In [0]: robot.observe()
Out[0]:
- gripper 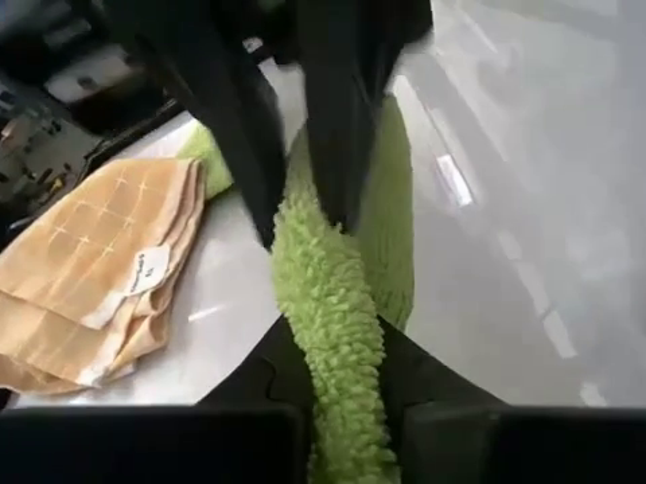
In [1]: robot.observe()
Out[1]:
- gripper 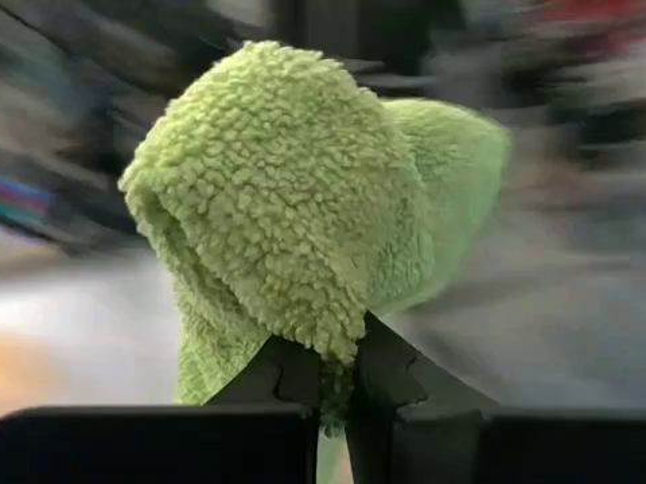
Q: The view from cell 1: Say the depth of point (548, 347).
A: 57.0 cm
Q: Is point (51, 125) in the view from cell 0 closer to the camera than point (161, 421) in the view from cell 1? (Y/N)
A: N
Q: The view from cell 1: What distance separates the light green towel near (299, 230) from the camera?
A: 8.8 cm
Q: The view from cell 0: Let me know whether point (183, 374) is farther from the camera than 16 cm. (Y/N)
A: Y
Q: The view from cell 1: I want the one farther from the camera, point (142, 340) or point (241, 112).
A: point (142, 340)
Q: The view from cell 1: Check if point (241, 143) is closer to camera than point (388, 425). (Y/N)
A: N
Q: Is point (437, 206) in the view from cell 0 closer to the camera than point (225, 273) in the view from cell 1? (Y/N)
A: N
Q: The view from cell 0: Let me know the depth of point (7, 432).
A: 3.1 cm
